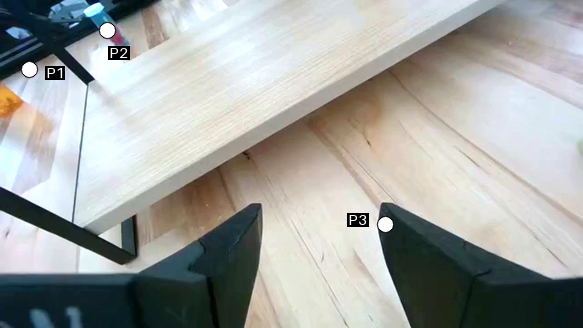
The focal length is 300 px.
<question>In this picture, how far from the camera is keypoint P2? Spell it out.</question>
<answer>fifty centimetres</answer>
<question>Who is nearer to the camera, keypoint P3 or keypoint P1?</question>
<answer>keypoint P3</answer>
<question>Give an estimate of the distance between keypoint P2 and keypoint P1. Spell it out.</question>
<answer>twenty-four centimetres</answer>
